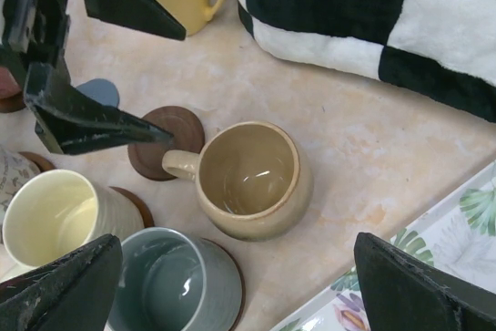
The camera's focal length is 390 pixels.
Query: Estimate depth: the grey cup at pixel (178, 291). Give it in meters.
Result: Depth: 0.378 m.
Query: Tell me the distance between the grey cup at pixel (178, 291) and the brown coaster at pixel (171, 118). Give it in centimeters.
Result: About 19.1 cm apart.
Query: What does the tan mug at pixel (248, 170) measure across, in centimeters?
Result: I'd estimate 9.1 cm.
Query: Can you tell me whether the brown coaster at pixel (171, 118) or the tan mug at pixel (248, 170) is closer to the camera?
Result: Closer: the tan mug
